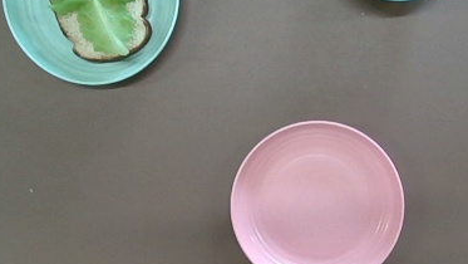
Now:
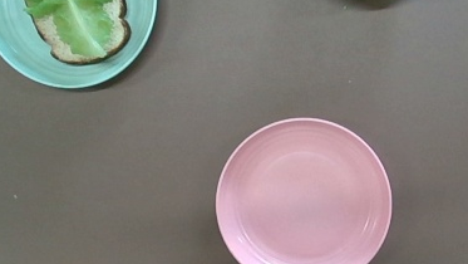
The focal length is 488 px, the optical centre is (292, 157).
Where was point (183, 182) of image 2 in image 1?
[198, 181]
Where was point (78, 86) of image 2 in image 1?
[98, 83]
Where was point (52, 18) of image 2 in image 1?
[75, 15]
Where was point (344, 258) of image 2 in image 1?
[355, 260]
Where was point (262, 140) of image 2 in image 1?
[278, 141]
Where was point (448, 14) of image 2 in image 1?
[464, 23]
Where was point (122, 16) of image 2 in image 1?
[144, 16]
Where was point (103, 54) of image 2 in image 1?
[125, 52]
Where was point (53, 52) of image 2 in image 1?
[75, 49]
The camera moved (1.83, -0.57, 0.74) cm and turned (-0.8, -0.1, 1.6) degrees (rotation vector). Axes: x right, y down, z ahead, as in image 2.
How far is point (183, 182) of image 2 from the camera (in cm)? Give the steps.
In image 1: (198, 181)
Lens distortion: small
Corrected for the turn = (198, 181) rotated by (0.8, 0.1, -1.6) degrees = (200, 177)
Parallax in x = 200 − 183 = 17 px
Pixels from centre = 200 − 292 = -92 px
Depth = (focal length × move right − pixels from centre × move ahead) ÷ parallax = (488 × 1.83 − (-92) × 0.74) ÷ 17 = (893.04 − (-68.08)) ÷ 17 = 961.12 ÷ 17 = 56.5 cm
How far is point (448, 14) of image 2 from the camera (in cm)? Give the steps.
In image 1: (464, 23)
Lens distortion: small
Corrected for the turn = (464, 23) rotated by (0.8, 0.1, -1.6) degrees = (462, 11)
Parallax in x = 462 − 448 = 14 px
Pixels from centre = 462 − 292 = 170 px
Depth = (focal length × move right − pixels from centre × move ahead) ÷ parallax = (488 × 1.83 − 170 × 0.74) ÷ 14 = (893.04 − 125.8) ÷ 14 = 767.24 ÷ 14 = 54.8 cm
